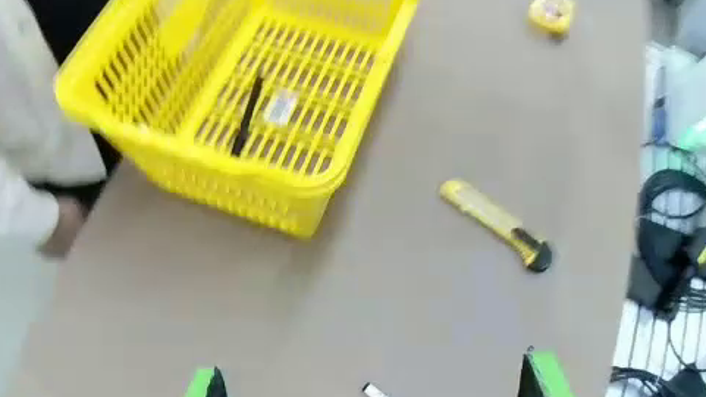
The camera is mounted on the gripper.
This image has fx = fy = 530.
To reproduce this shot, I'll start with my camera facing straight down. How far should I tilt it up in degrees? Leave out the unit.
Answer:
25
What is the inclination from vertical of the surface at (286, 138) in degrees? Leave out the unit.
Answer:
88
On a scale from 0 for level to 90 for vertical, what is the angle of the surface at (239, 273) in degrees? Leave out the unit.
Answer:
0
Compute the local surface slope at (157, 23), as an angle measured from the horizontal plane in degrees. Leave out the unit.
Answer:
81
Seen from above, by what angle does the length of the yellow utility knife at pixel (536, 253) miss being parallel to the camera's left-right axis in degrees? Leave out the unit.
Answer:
44
